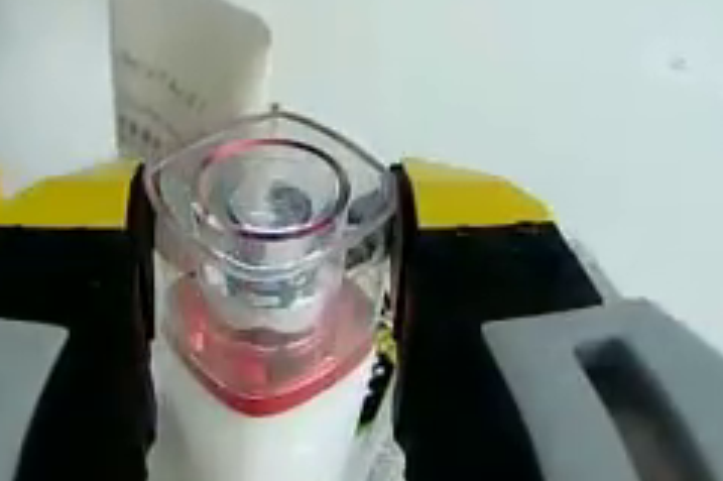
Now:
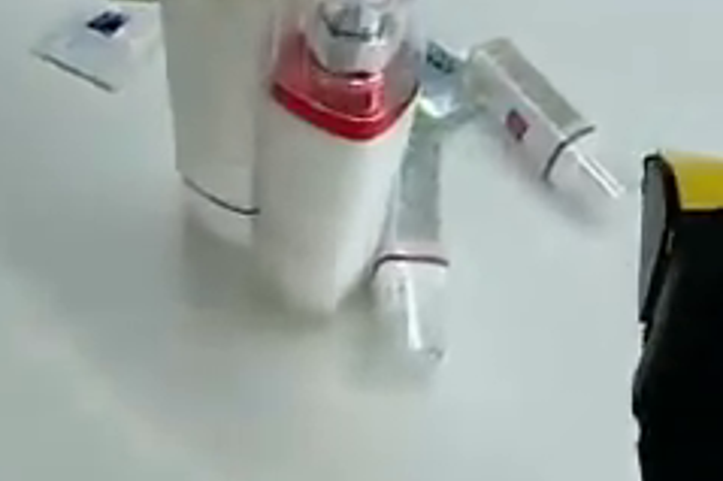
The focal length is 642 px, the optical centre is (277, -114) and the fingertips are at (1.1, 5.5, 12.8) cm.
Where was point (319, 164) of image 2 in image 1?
[220, 428]
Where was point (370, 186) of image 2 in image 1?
[291, 452]
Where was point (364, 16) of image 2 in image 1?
[270, 267]
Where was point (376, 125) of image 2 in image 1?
[285, 399]
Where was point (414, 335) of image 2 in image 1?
out of view
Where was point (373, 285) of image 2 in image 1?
out of view
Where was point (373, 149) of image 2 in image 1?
[286, 421]
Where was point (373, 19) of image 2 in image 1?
[284, 271]
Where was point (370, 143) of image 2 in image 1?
[278, 417]
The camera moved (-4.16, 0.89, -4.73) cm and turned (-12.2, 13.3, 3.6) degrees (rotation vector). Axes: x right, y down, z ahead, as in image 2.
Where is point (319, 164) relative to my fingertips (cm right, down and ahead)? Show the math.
Match in image 1: (220, 428)
Lens distortion: significant, but it mostly cancels in the depth
Without the rotation = (220, 428) rotated by (12.2, -13.3, -3.6) degrees = (110, 249)
Disparity in x = 110 − 319 = -209 px
Pixels from centre = 110 − 277 = -167 px
Depth = (focal length × move right − pixels from centre × move ahead) ÷ disparity = (642 × (-4.16) − (-167) × (-4.73)) ÷ (-209) = (-2670.72 − 789.91) ÷ (-209) = -3460.63 ÷ (-209) = 16.6 cm
Right of the camera ≈ 1.2 cm
Down from the camera ≈ 7.7 cm
From the fingertips = (right, down, depth) − fingertips = (1.2, 7.7, 16.6) − (1.1, 5.5, 12.8) = (0.1, 2.2, 3.8) cm
Is that point where the fingertips would close? no
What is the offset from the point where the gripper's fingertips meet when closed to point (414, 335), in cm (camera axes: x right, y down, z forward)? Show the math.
Match in image 1: out of view, so can't triangulate
Depth by eye ≈ 20.5 cm
Right of the camera ≈ 5.5 cm
Down from the camera ≈ 17.9 cm
From the fingertips = (right, down, depth) − fingertips = (5.5, 17.9, 20.5) − (1.1, 5.5, 12.8) = (4.4, 12.4, 7.7) cm
Is that point where the fingertips would close? no
